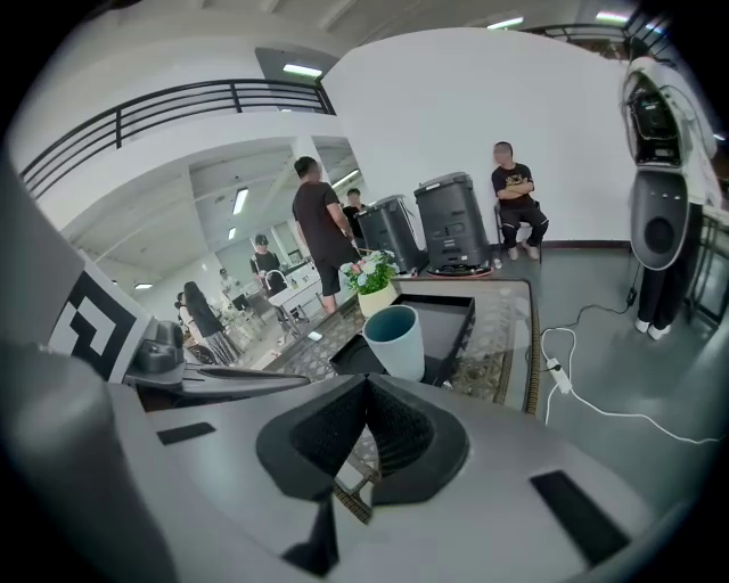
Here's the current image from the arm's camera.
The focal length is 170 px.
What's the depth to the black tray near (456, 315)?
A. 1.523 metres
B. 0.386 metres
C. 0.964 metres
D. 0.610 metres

B

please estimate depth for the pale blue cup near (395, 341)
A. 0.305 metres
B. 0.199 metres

B

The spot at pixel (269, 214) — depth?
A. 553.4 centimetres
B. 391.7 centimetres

B

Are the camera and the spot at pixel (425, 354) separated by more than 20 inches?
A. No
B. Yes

A

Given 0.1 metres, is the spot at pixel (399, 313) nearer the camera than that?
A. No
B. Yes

A

